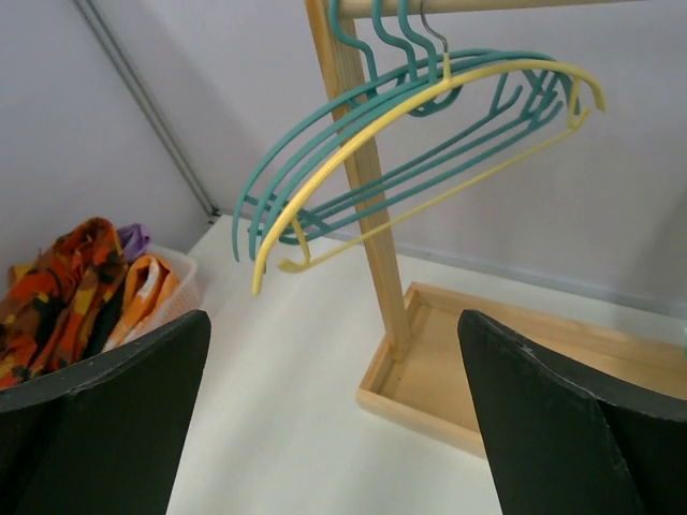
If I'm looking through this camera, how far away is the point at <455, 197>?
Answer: 73.4cm
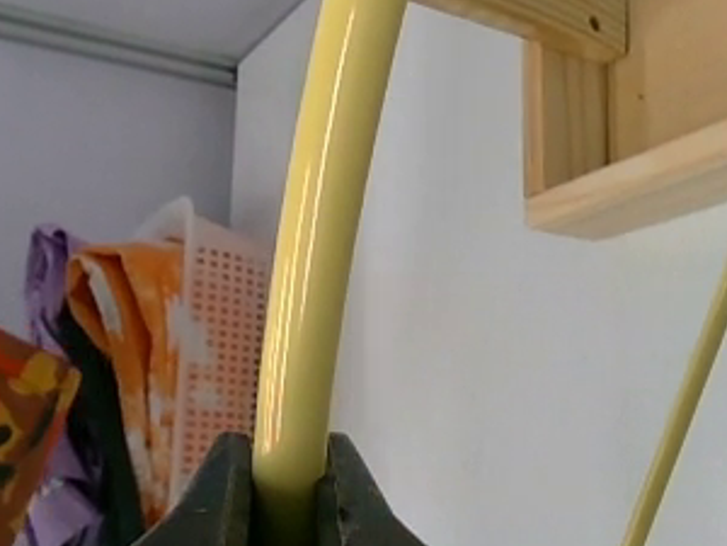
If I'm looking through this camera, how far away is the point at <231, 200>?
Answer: 105.7cm
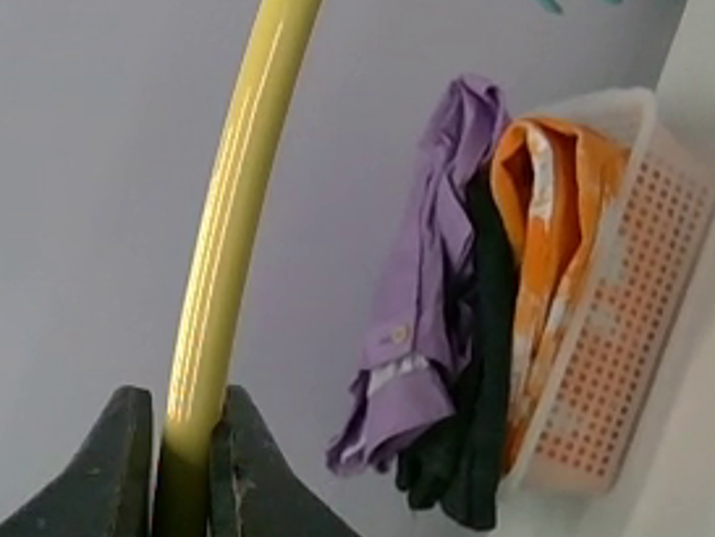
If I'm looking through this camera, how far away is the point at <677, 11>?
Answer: 110.7cm
